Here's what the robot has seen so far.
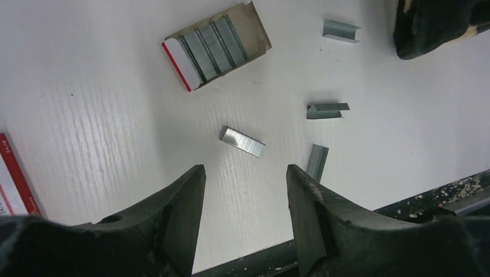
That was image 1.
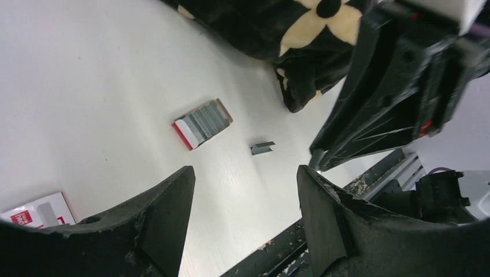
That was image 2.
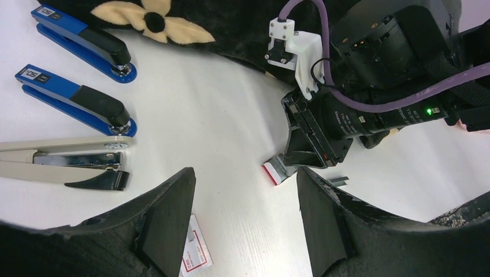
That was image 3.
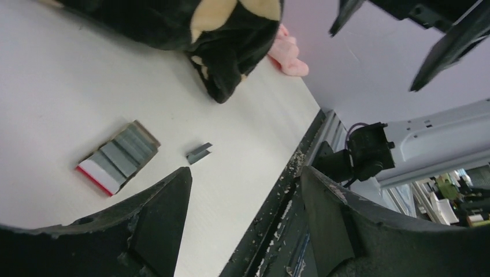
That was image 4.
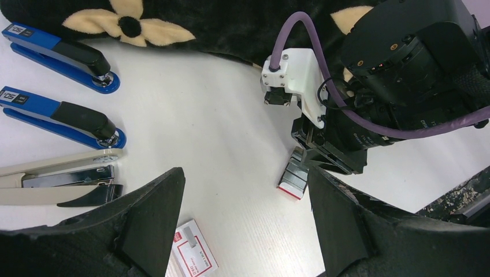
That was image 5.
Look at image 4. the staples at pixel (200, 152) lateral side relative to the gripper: left
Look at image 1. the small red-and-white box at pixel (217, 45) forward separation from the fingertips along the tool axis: 9 cm
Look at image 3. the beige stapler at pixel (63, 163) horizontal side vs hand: left
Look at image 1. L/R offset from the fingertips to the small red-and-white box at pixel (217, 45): left by 2 cm
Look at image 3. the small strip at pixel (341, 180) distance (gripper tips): 31 cm
